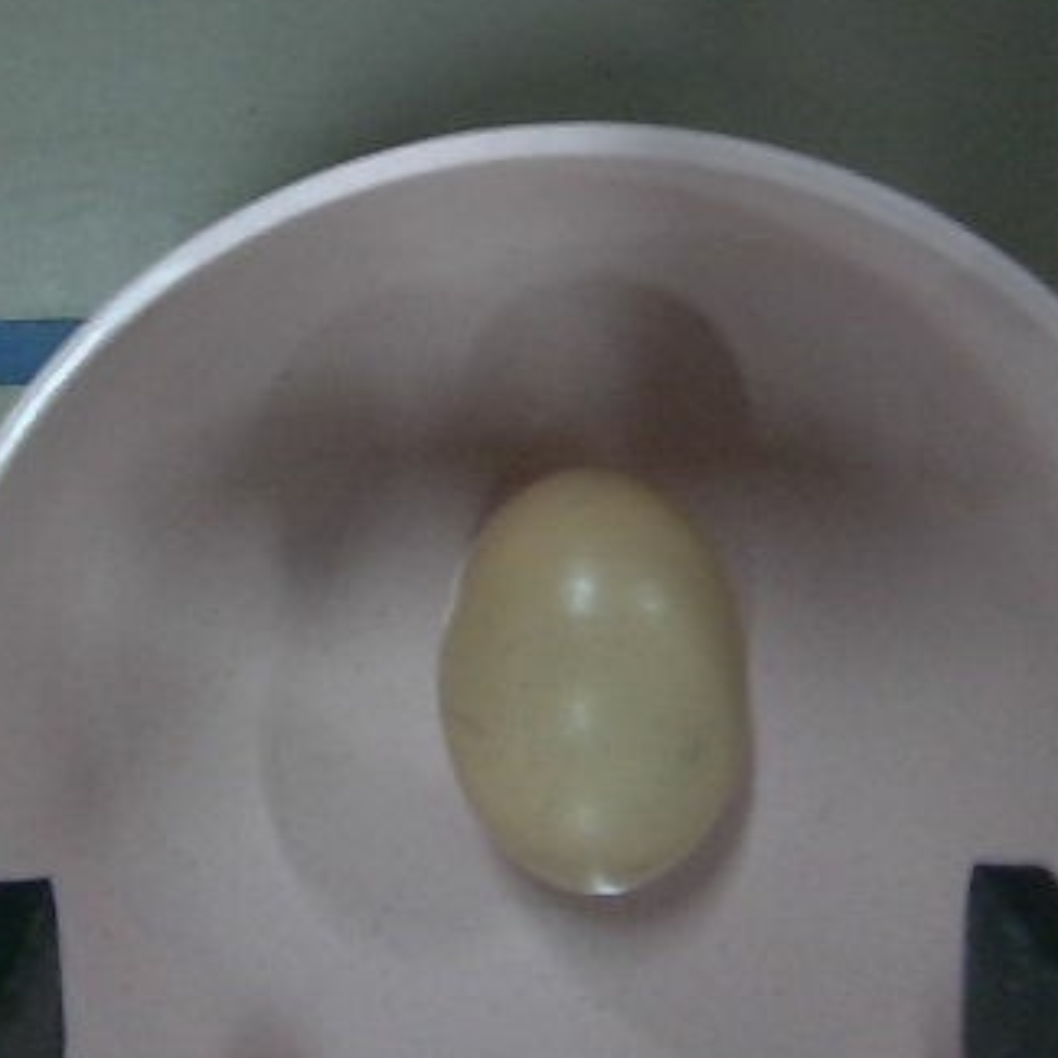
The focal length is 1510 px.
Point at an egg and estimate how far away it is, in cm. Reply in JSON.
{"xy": [595, 726], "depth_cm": 19.5}
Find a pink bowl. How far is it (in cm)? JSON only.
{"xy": [168, 693], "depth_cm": 21.6}
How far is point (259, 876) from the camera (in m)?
0.22
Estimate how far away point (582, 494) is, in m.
0.20
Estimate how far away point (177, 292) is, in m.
0.16
